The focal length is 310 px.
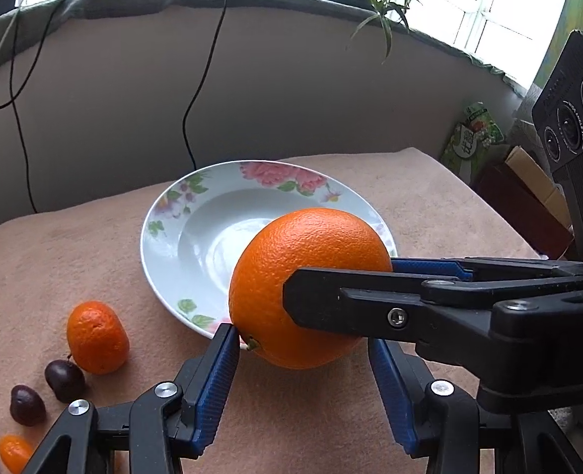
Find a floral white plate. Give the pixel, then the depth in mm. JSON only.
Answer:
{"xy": [190, 235], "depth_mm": 218}

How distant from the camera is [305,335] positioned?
0.340 ft

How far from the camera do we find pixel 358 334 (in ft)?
0.270

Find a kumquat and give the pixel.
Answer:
(13, 454)

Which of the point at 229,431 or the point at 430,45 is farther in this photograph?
the point at 430,45

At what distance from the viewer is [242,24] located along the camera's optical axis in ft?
1.086

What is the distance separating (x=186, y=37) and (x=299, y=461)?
0.424 metres

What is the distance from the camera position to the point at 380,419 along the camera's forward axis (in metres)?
0.153

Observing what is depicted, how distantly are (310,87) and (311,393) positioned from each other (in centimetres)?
43.7

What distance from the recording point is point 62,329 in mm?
154

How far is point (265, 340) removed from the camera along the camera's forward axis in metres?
0.106

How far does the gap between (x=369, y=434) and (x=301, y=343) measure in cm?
9.4

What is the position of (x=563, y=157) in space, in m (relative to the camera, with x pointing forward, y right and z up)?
(0.099, 0.126, 0.039)

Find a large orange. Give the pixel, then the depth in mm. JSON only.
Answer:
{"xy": [299, 248], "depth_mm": 111}

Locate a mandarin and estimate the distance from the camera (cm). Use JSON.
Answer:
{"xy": [98, 338], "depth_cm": 13.0}

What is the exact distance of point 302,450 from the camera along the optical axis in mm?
136

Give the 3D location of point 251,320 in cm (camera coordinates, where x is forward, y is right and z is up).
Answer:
(10.7, -1.4, -3.0)

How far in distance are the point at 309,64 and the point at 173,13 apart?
0.221 metres

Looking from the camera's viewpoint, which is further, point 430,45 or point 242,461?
point 430,45

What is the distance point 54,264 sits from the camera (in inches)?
7.38

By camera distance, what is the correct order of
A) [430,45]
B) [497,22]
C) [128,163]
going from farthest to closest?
[497,22] > [430,45] > [128,163]
